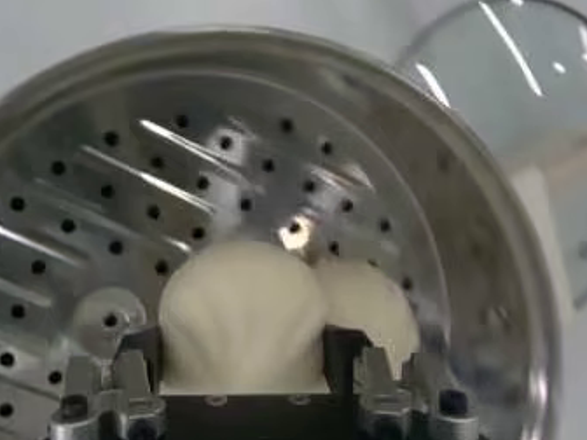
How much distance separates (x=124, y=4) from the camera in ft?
1.32

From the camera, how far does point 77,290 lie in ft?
0.86

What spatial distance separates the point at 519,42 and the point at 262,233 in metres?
0.35

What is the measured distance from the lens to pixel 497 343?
0.30 m

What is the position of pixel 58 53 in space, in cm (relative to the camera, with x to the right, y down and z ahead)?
(-16.6, -11.8, 38.8)

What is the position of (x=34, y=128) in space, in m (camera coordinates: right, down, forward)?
(-0.116, -0.041, 0.246)

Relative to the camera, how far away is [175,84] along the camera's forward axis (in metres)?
0.27

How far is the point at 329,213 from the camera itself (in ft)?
1.00

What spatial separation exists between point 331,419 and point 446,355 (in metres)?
0.19

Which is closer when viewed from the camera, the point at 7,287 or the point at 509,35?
the point at 7,287

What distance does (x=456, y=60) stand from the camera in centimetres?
49.8

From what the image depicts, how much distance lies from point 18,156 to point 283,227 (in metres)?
0.13

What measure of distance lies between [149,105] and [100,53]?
0.07m

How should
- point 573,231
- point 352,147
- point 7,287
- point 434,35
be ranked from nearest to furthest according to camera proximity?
point 7,287
point 352,147
point 434,35
point 573,231

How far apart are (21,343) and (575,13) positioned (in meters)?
0.52

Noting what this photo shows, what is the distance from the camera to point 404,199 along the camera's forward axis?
31.7cm

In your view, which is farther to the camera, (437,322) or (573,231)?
(573,231)

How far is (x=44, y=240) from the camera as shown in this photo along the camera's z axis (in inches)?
9.97

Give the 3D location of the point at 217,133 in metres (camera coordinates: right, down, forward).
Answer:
(-0.038, -0.042, 0.279)

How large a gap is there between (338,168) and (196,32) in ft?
0.41

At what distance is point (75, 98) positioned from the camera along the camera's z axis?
0.795 ft

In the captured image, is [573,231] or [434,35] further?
[573,231]

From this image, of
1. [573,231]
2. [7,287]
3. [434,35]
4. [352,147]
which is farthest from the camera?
[573,231]
